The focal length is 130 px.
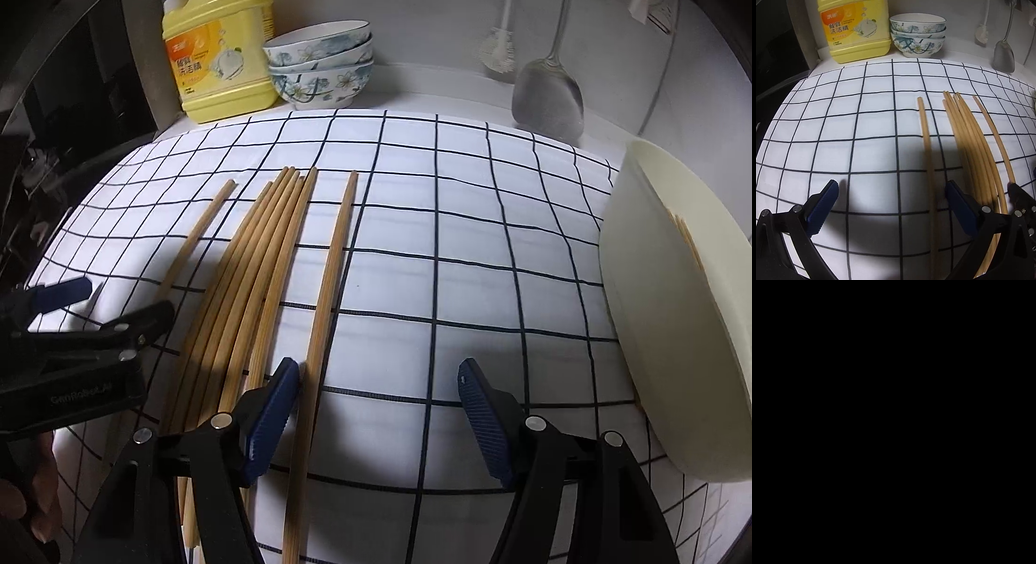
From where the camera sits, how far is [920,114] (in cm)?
15.7

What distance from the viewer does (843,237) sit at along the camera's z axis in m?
0.087

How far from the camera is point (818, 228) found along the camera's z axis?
60 mm

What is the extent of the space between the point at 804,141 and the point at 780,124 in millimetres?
70

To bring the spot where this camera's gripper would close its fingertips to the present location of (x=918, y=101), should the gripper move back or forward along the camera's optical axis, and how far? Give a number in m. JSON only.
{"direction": "forward", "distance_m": 0.039}

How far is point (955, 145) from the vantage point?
0.437 feet

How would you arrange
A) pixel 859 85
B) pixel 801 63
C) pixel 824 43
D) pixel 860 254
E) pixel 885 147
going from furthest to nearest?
pixel 824 43
pixel 801 63
pixel 859 85
pixel 885 147
pixel 860 254

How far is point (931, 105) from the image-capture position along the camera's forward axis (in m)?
0.165

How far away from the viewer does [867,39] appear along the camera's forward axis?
0.207m

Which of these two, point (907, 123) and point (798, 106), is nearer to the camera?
point (907, 123)

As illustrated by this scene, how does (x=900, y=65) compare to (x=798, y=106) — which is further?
(x=900, y=65)

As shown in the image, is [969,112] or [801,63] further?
[801,63]

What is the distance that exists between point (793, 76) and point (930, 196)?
15.61 inches

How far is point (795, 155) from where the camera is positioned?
0.128 metres

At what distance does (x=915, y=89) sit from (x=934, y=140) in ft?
0.287

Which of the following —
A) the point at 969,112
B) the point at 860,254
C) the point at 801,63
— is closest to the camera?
the point at 860,254

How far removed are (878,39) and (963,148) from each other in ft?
0.841

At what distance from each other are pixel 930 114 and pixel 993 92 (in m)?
0.161

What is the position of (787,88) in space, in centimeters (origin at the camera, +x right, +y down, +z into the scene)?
(-26.7, -13.2, 22.8)

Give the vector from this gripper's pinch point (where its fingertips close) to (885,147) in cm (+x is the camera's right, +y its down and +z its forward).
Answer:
(-0.6, -3.1, 0.5)

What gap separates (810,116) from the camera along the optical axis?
6.36 inches

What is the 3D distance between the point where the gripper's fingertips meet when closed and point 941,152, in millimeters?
58

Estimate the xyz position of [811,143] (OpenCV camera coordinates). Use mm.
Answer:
(-103, 4, 138)

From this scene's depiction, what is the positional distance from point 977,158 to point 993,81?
7.86 inches

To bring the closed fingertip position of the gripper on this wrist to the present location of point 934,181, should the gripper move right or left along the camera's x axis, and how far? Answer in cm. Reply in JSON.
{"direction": "right", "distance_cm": 4.0}

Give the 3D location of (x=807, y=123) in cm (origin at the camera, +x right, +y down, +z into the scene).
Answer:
(-12.3, -2.4, 15.4)

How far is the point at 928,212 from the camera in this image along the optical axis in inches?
3.93
